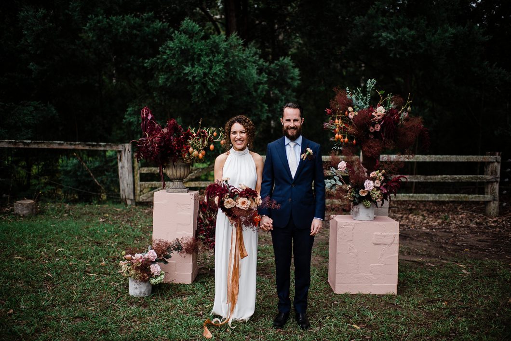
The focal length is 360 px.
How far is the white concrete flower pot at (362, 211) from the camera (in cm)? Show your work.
Endpoints: (350, 211), (374, 211)
Real span ≈ 31.6 cm
Span in the image = 374 − 350 = 24 px
Distance from the camera = focal length × real span ÷ span in the image = 360 × 31.6 ÷ 24 = 474.0 cm
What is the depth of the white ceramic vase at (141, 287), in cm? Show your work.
Endpoints: (128, 287), (152, 287)
Real span ≈ 29.6 cm
Span in the image = 152 − 128 = 24 px
Distance from the camera = focal length × real span ÷ span in the image = 360 × 29.6 ÷ 24 = 444.0 cm
